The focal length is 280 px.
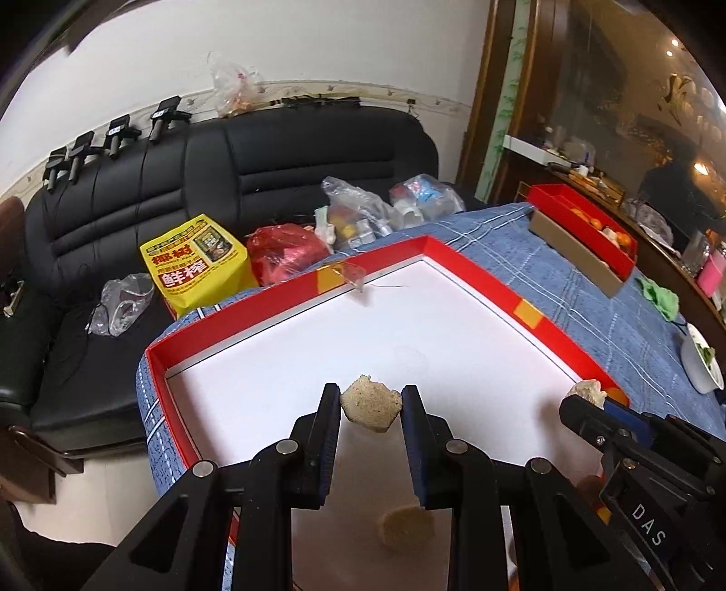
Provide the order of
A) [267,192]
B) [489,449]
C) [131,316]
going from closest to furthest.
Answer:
[489,449], [131,316], [267,192]

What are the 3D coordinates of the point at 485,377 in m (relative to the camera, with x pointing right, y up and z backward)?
(0.088, -0.057, -0.180)

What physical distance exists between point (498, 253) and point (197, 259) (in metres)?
0.64

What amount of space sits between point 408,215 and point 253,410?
845 mm

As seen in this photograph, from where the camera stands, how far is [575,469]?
12.6cm

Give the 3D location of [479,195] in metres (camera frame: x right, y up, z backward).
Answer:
(0.614, 0.540, -1.329)

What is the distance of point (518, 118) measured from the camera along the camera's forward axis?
868mm

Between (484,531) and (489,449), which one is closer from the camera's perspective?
(484,531)

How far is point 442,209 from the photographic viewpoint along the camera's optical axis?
0.87 m

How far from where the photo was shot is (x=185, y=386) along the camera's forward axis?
0.13m

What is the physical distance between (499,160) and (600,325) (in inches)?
43.17

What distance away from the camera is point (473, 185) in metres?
1.32

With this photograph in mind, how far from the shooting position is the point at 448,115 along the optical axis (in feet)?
4.14

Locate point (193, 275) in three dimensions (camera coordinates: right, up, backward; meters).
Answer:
(-0.389, 0.056, -0.561)

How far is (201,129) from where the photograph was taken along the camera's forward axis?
28.71 inches

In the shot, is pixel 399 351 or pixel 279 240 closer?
pixel 399 351

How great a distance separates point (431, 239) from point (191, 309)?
48.8cm

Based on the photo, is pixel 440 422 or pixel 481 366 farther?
pixel 481 366

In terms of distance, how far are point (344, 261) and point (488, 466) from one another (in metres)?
0.16

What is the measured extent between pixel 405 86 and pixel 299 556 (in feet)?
5.06

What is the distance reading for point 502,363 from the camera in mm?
193

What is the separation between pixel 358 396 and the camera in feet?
0.37

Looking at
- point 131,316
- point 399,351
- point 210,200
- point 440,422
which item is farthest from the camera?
point 210,200
